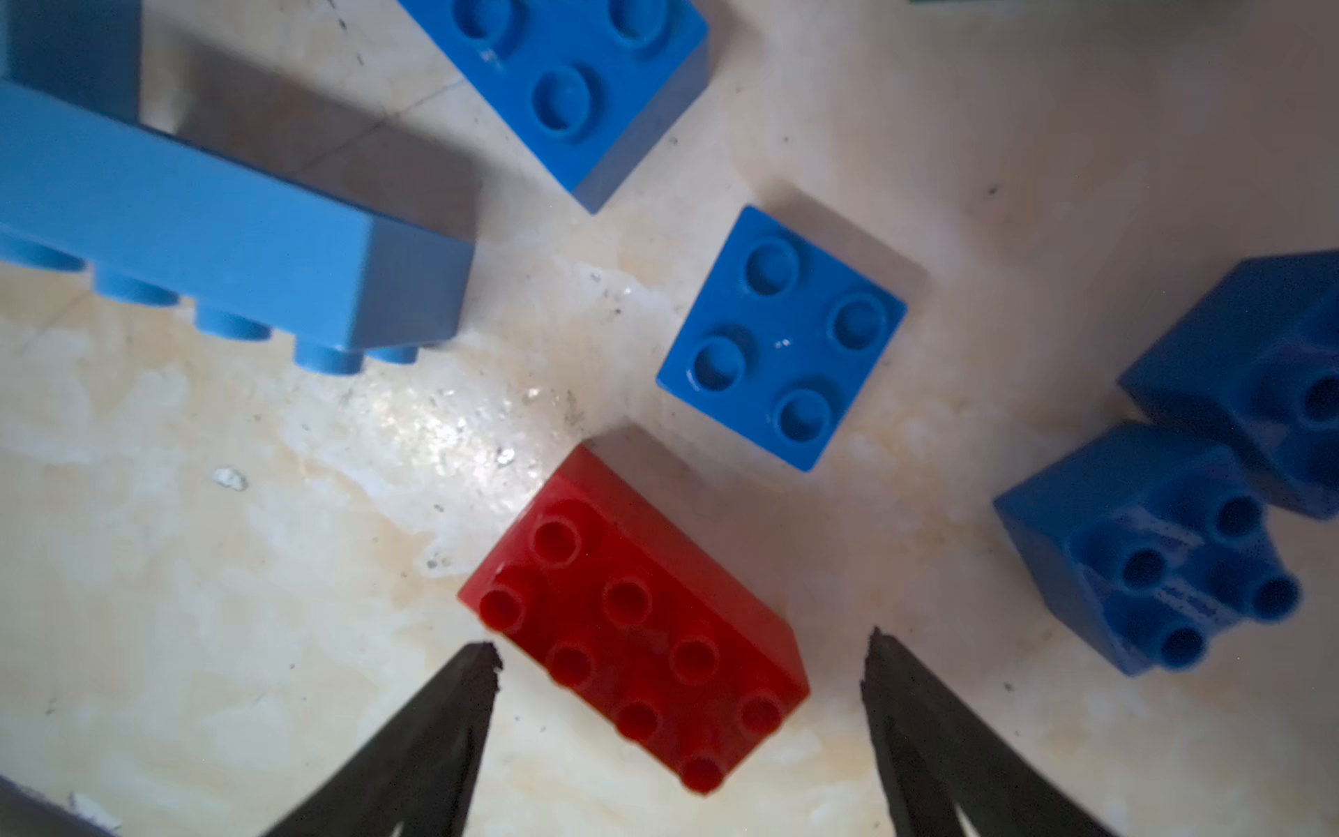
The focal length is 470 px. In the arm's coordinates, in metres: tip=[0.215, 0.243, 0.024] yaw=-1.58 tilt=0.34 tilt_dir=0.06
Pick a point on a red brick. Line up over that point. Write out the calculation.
Red brick: pixel (633, 646)
Spot straight below the gripper: (675, 680)
Gap right in the picture ~ -0.007 m
Gap up in the picture ~ 0.013 m
Picture right, in the arm's axes = (cos(yaw), sin(yaw)) = (cos(-1.58), sin(-1.58)) = (-0.009, -1.000)
Picture up, in the arm's axes = (-sin(yaw), cos(yaw)) = (1.000, -0.009)
Move = gap right * picture right + gap up * picture up = -0.007 * (-0.009, -1.000) + 0.013 * (1.000, -0.009) = (0.013, 0.007) m
Target = tip + move = (0.215, 0.243) + (0.013, 0.007) = (0.228, 0.250) m
Length of the move = sqrt(0.013**2 + 0.007**2) = 0.015 m
Lined up before the move (within 0.02 m)? 0.015 < 0.02, so yes
